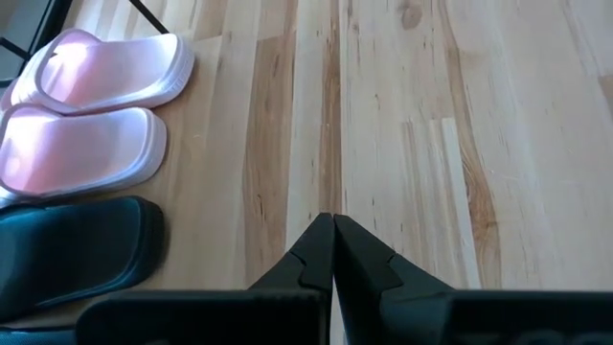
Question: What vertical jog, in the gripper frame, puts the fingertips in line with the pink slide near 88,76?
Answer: Up: 4.3 cm.

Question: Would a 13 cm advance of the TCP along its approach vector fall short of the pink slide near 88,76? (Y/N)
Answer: Y.

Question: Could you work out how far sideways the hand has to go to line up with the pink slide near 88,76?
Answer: Left: 25.9 cm.

